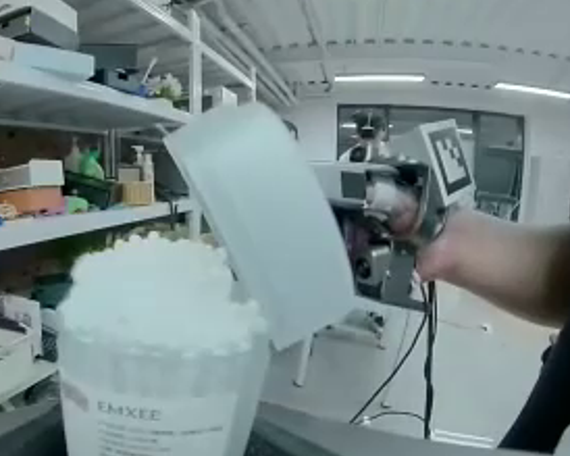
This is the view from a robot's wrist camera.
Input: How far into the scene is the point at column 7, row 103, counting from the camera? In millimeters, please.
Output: ~708 mm
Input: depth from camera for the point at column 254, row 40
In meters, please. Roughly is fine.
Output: ~3.70 m
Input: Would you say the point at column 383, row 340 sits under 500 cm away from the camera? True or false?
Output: True
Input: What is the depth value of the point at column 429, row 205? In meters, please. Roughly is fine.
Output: ~0.25 m
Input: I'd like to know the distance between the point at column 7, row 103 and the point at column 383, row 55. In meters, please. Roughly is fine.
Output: ~4.18 m
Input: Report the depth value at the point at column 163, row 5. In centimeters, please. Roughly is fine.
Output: ~120 cm
